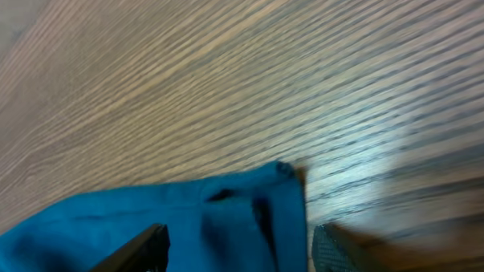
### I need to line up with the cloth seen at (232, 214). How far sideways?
The TCP must translate sideways to align with the cloth seen at (232, 214), by 0.3 centimeters left.

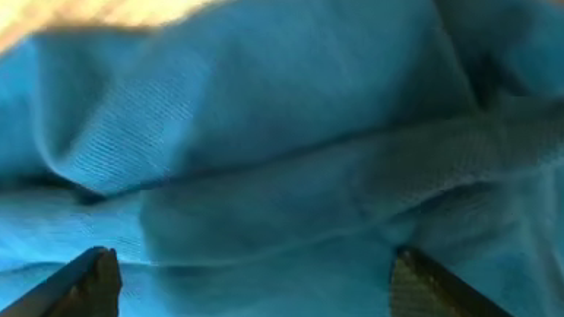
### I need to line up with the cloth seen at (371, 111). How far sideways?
The TCP must translate sideways to align with the cloth seen at (371, 111), by 2.8 centimeters right.

